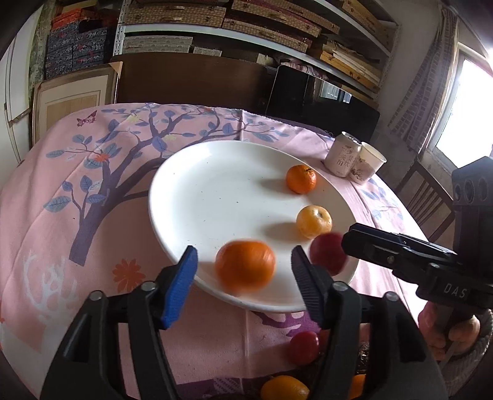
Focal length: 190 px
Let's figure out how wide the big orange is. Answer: 1.8 inches
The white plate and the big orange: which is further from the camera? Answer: The white plate
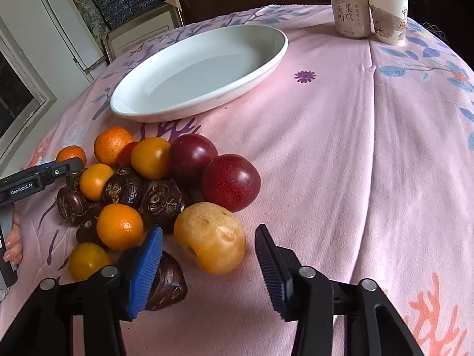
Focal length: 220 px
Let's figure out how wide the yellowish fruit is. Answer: 1.7 inches
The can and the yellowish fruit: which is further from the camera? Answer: The can
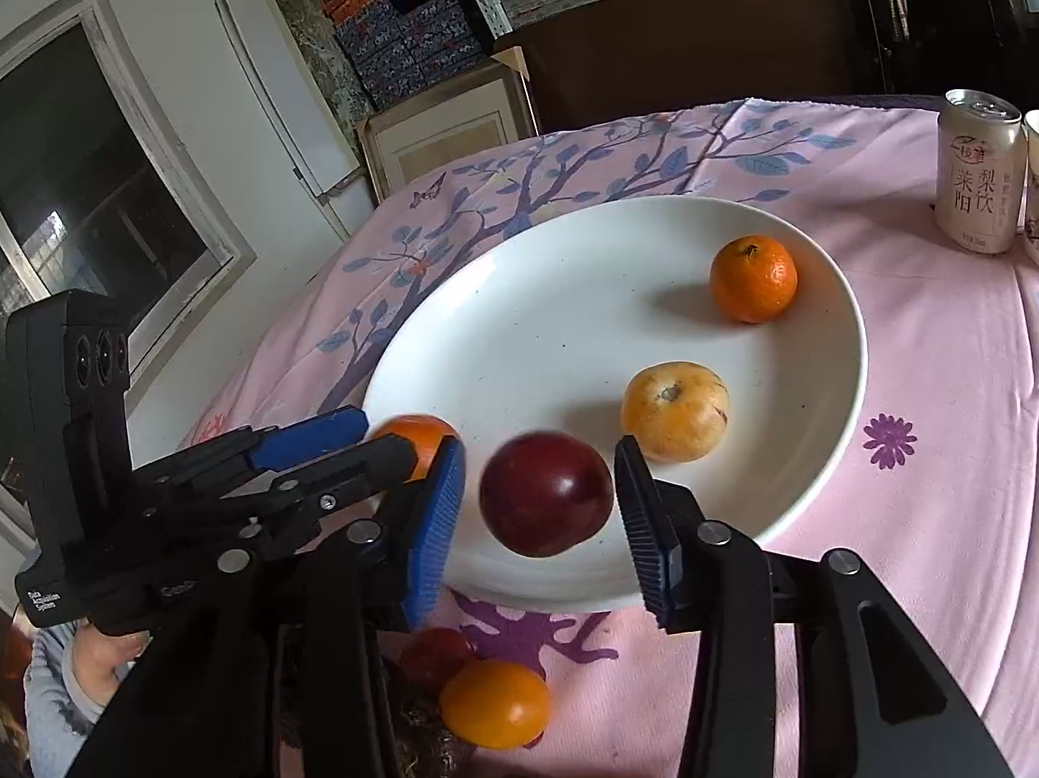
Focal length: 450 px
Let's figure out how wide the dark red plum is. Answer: 1.4 inches
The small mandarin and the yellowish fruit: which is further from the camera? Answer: The small mandarin
